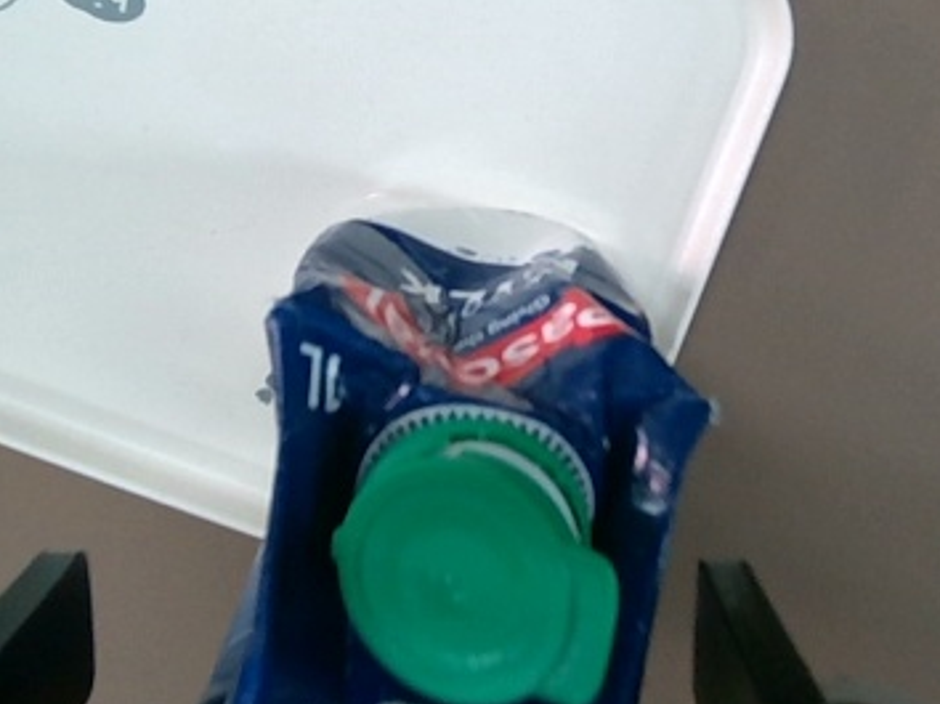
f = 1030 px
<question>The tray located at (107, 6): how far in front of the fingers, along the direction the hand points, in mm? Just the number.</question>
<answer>162</answer>
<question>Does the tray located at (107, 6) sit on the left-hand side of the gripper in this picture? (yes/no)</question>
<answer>Yes</answer>
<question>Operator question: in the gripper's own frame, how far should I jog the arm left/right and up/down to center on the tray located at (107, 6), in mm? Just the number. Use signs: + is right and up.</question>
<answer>-98, 104</answer>
